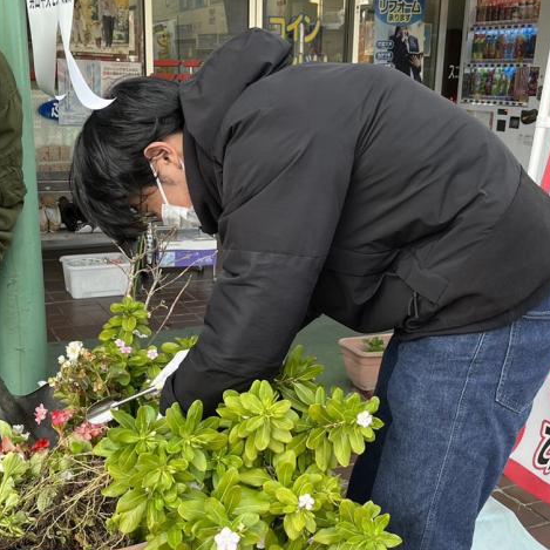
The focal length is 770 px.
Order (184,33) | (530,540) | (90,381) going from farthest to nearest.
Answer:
(184,33) → (530,540) → (90,381)

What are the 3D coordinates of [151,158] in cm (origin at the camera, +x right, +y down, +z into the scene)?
(-25, -24, 159)

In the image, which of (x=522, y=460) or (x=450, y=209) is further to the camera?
(x=522, y=460)

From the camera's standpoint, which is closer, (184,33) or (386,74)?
(386,74)

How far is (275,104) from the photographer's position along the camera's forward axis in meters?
1.40

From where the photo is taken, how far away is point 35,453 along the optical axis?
196 cm

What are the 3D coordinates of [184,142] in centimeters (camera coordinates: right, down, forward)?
(-18, -26, 154)

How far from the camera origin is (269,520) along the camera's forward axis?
4.93ft

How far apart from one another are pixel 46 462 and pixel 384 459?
2.82 ft

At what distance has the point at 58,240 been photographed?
261 inches

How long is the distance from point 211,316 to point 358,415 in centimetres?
34

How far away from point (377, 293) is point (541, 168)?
1.39 meters

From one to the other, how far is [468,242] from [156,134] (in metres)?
0.65

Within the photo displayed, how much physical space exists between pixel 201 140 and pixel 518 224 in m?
0.65

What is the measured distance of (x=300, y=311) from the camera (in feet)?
4.68

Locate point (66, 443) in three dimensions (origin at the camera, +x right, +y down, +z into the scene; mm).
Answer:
(-529, 428, 1920)

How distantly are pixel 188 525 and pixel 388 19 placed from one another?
752 cm

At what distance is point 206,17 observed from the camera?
287 inches

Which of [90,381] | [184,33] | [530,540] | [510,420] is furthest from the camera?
[184,33]

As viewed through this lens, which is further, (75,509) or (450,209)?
(75,509)

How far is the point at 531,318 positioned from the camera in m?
1.66

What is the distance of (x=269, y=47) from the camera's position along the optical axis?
5.01ft

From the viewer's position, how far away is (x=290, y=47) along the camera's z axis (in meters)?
1.60
